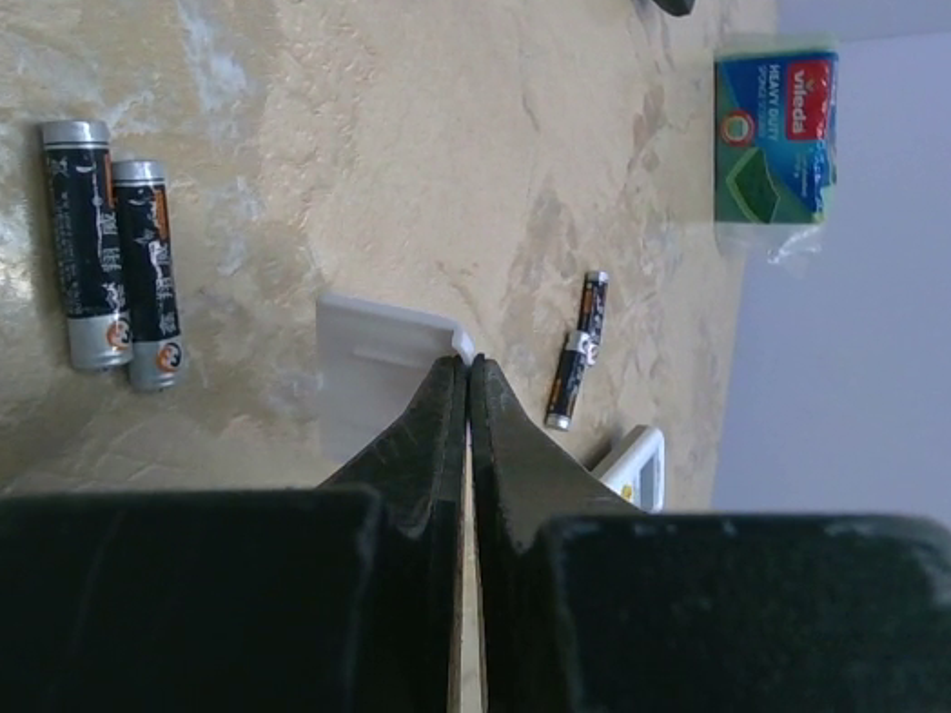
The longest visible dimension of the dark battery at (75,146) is 1.6 in.
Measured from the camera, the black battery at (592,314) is 12.4 in away.
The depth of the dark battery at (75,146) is 4.6 in.
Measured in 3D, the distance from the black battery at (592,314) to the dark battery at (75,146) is 9.2 in.
